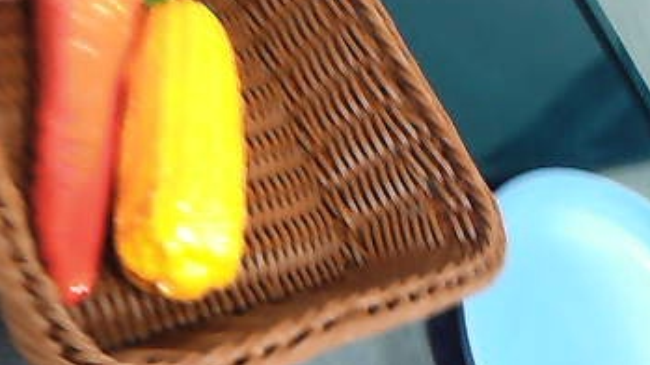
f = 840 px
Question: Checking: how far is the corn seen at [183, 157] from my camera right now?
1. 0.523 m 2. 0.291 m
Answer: 2. 0.291 m

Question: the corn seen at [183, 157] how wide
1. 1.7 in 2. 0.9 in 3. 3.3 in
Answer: 1. 1.7 in

